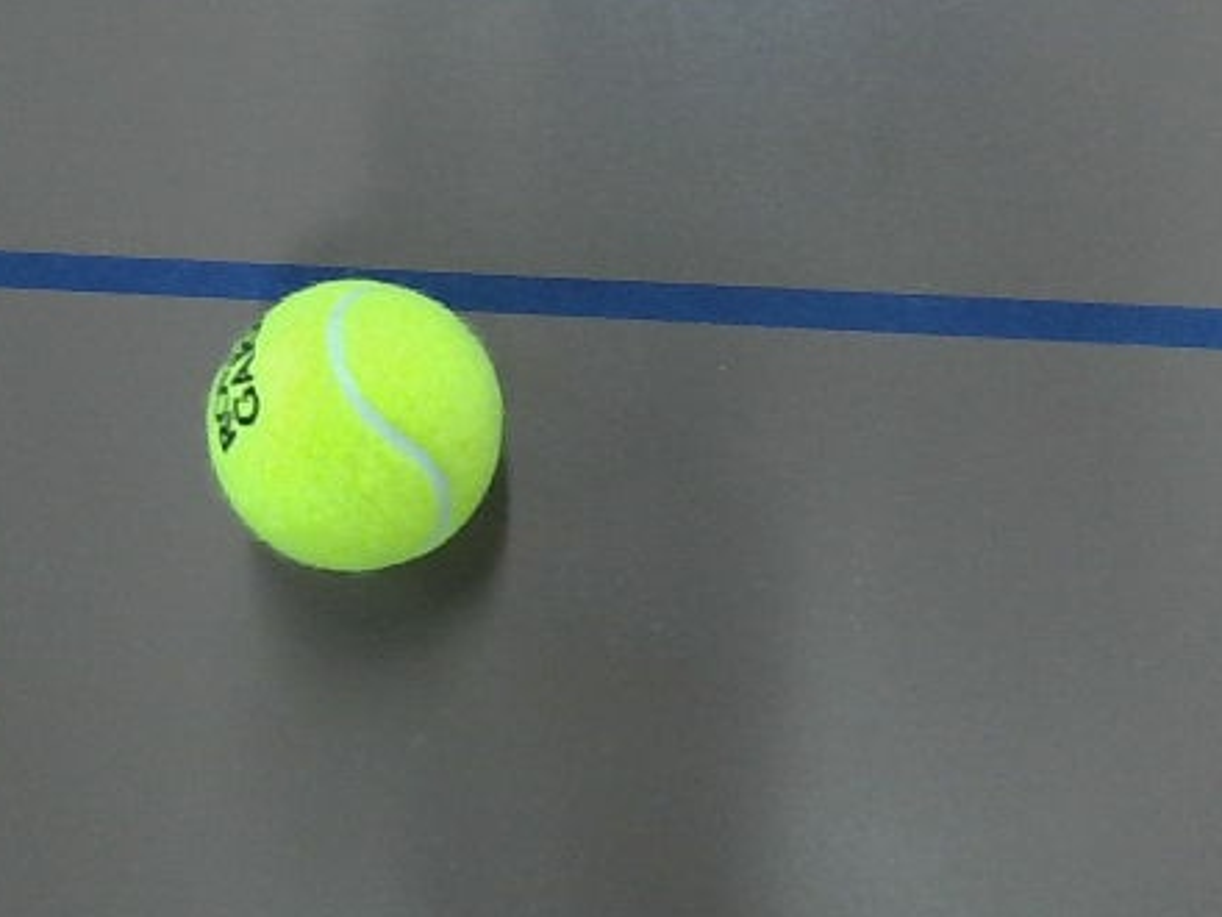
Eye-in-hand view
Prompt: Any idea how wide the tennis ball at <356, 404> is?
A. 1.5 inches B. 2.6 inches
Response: B. 2.6 inches

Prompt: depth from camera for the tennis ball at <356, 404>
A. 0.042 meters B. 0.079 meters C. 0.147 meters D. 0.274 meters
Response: D. 0.274 meters

